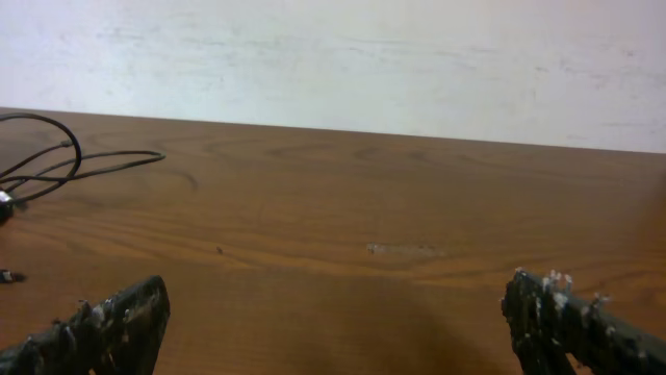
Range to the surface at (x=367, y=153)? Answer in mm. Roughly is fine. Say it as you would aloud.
five hundred thirty-five millimetres
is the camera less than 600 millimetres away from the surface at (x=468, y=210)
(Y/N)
Y
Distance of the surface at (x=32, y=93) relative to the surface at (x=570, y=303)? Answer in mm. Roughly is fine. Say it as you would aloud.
eight hundred thirty-eight millimetres
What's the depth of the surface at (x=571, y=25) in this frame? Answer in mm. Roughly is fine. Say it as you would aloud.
four hundred eighty-four millimetres
